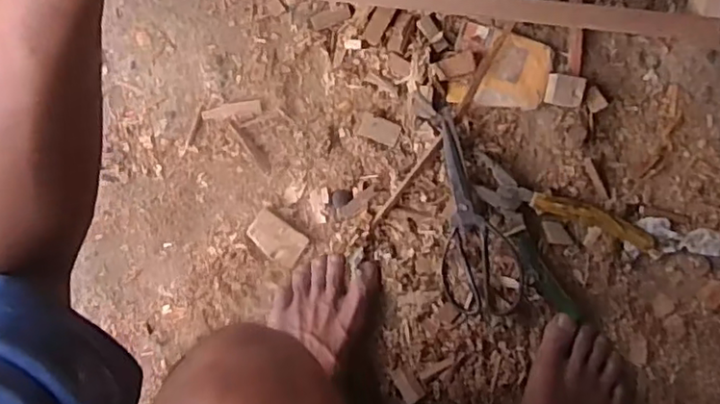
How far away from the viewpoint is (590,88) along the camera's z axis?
0.60 metres

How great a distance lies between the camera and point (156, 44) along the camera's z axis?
63.5 cm

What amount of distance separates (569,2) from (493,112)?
0.13 metres

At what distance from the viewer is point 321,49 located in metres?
0.63

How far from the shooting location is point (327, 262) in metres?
0.65

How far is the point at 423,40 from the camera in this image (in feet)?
2.02

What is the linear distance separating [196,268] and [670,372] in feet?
1.62

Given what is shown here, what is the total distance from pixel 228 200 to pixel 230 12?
19.1cm

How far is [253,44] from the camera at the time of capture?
636 mm

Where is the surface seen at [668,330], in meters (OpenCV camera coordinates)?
(0.310, 0.129, 0.630)

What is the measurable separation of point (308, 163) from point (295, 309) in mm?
151

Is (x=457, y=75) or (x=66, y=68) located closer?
(x=66, y=68)

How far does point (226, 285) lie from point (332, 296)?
4.40 inches

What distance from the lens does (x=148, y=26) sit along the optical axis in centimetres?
63.3

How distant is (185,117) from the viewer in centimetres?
64.3

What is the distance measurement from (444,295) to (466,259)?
4.5cm

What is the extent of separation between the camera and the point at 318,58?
639 millimetres

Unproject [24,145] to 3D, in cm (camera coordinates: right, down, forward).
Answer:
(-14.4, -2.4, 26.9)

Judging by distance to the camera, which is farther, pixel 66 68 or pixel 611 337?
pixel 611 337

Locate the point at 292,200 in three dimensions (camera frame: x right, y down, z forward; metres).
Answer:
(-0.071, -0.002, 0.652)
